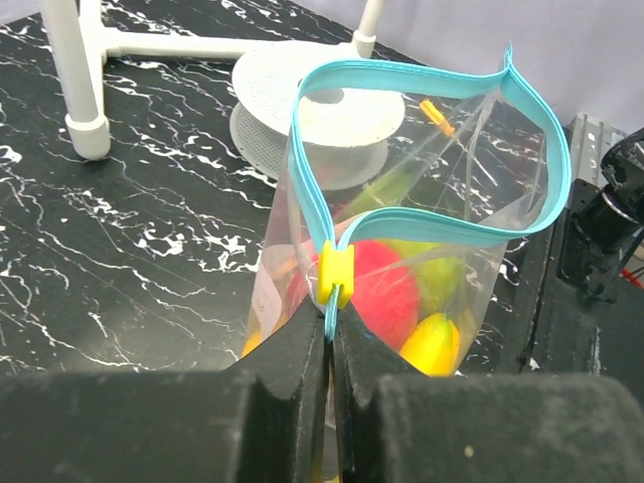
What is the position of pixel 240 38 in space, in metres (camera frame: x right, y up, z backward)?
(-0.120, 0.303, -0.654)

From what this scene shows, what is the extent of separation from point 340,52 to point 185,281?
401 mm

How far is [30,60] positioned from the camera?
20.81 inches

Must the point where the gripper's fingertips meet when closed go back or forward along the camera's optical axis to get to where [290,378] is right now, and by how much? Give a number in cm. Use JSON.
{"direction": "back", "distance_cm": 7.6}

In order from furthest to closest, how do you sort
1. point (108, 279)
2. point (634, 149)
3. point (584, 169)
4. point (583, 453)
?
point (584, 169) > point (634, 149) > point (108, 279) > point (583, 453)

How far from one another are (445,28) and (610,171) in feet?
1.31

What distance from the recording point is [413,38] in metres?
0.76

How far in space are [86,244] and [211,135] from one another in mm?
192

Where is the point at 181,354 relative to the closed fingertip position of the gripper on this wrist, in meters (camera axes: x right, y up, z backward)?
(-0.114, -0.071, -0.200)

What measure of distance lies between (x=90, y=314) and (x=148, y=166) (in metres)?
0.18

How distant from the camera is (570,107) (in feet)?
2.38

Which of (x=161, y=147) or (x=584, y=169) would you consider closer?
(x=161, y=147)

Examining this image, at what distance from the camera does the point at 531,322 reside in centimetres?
44.4

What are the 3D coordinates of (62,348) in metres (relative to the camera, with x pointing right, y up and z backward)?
(-0.197, -0.082, -0.334)

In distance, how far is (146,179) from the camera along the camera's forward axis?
17.81 inches

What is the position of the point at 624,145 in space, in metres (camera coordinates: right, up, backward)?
(0.322, 0.102, -0.449)

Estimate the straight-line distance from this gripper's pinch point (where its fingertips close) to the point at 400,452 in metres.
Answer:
0.12

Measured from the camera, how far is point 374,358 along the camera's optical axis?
0.279 feet

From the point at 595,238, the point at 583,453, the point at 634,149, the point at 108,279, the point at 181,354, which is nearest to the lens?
the point at 583,453

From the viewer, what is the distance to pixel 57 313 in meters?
0.35

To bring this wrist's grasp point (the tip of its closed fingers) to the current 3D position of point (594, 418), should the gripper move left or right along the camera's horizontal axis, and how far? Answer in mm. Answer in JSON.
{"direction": "right", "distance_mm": 17}

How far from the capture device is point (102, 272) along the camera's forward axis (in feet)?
1.25

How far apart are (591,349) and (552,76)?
1.580 feet

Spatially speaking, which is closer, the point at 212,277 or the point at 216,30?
the point at 212,277

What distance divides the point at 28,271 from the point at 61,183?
102 mm

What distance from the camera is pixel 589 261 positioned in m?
0.50

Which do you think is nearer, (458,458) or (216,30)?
(458,458)
